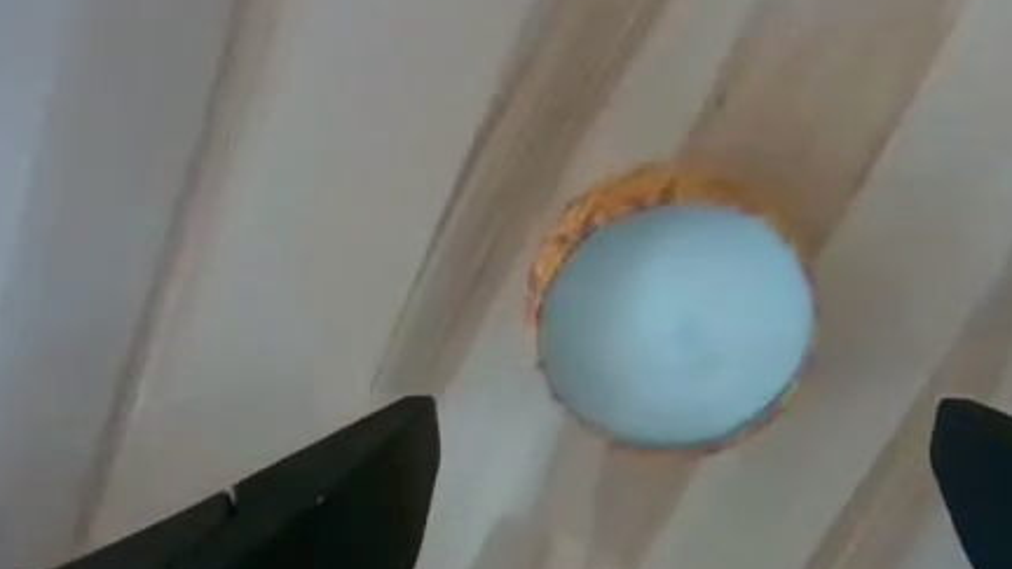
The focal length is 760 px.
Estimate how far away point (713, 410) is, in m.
0.17
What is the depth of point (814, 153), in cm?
18.0
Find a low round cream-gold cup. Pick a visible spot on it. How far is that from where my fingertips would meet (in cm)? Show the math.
Where the fingertips would meet: pixel (690, 430), depth ~ 11.0 cm
Low round cream-gold cup: pixel (678, 321), depth ~ 15.9 cm
Ahead = object depth - fingertip depth = 15.9 - 11.0 = 4.9 cm
Right of the fingertips ~ 0.2 cm
Down from the fingertips ~ -1.4 cm
Straight-line distance = sqrt(ahead**2 + right**2 + down**2) = sqrt(4.9**2 + 0.2**2 + (-1.4)**2) = 5.1 cm
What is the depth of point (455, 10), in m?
0.16
